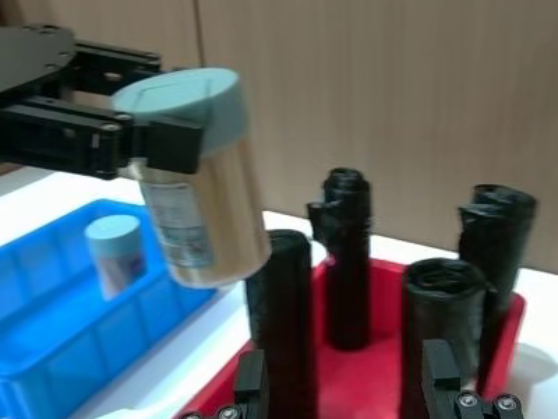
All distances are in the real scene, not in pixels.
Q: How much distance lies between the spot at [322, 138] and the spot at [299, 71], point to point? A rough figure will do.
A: 8 cm.
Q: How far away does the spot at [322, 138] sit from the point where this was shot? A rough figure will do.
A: 65 cm.
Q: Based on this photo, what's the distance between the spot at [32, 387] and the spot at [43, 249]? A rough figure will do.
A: 21 cm.
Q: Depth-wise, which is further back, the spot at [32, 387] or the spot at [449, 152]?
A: The spot at [449, 152].
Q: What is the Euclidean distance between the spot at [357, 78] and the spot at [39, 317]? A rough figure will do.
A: 41 cm.
